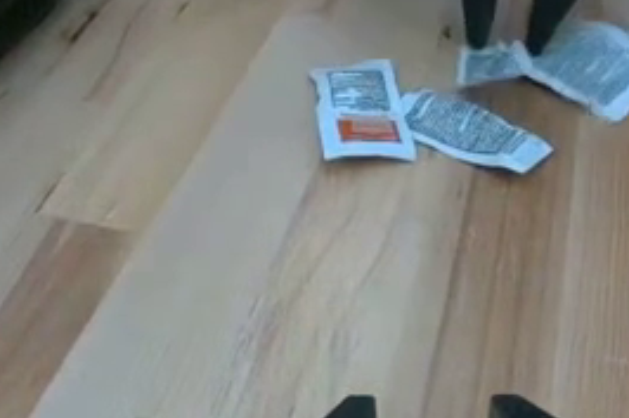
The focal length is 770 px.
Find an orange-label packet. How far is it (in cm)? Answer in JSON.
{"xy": [358, 105], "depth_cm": 29.2}
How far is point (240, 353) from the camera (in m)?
0.22
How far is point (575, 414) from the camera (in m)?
0.20
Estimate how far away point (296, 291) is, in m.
0.23
